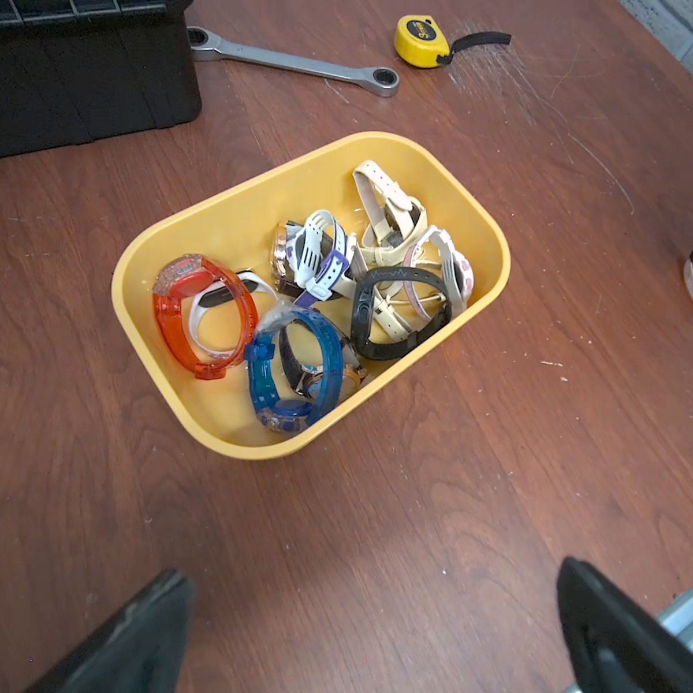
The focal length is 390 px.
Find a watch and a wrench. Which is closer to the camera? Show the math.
Watch: pixel (189, 272), depth ≈ 25.1 cm
Wrench: pixel (377, 80), depth ≈ 42.7 cm
Compare the depths: 25.1 < 42.7
Closer to the camera: watch
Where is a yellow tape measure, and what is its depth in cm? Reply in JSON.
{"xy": [424, 47], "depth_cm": 42.5}
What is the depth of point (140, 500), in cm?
24.2
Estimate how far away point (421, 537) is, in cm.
25.8
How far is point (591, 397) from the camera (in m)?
0.315
